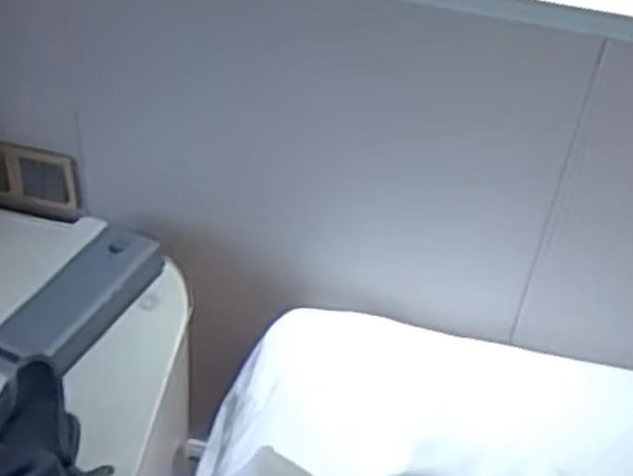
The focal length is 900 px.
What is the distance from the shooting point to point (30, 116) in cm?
123.0

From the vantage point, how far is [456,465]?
951 millimetres

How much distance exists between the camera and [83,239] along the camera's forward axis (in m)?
1.20

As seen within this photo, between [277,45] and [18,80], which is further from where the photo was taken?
[18,80]

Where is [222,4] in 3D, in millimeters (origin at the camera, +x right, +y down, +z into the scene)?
(-106, -263, 1029)

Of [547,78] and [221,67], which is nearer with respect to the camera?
[547,78]

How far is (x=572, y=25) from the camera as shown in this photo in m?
0.92

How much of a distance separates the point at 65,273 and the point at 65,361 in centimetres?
13.1

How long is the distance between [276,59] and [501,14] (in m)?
0.28

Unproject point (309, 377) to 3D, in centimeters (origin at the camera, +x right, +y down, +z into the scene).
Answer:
(-0.9, 17.6, 113.2)

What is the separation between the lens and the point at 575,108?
1.02 metres

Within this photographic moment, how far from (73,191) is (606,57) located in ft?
2.32

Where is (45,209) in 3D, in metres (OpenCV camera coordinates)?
(-0.373, -0.039, 1.250)

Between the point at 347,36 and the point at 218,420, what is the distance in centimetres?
52.6

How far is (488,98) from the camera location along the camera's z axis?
1036mm

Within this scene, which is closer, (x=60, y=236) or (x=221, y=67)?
(x=221, y=67)

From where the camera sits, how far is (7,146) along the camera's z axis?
1233 mm

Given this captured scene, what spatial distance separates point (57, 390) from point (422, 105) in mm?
537

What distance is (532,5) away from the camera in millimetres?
926

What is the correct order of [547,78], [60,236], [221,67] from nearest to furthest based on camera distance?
[547,78] → [221,67] → [60,236]

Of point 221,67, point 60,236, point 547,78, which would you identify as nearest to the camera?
point 547,78

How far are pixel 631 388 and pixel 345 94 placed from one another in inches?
20.84

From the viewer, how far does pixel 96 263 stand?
1.16 m
